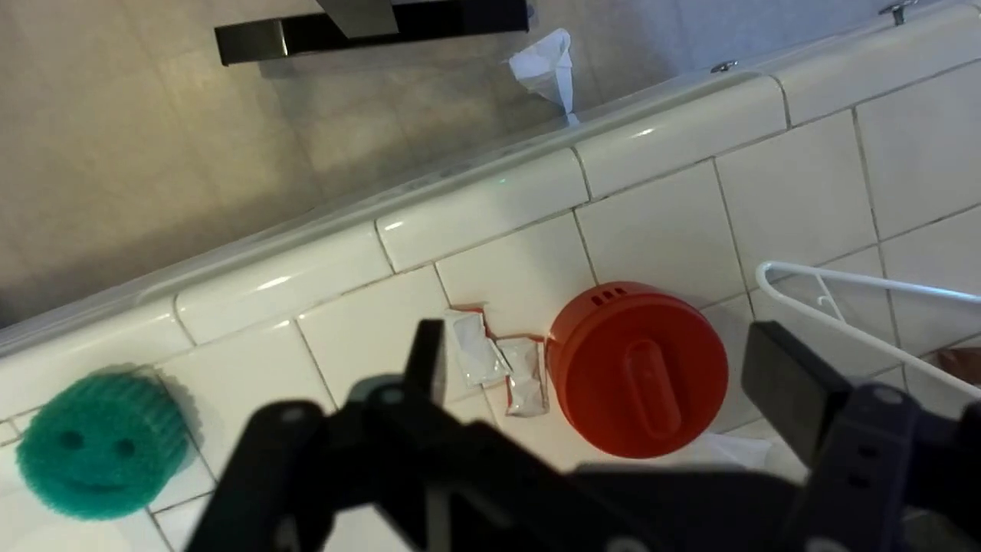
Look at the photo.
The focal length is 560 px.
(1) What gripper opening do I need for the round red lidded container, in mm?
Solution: 118 millimetres
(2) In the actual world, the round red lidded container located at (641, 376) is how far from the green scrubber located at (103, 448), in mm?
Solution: 368 millimetres
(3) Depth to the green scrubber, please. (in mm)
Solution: 382 millimetres
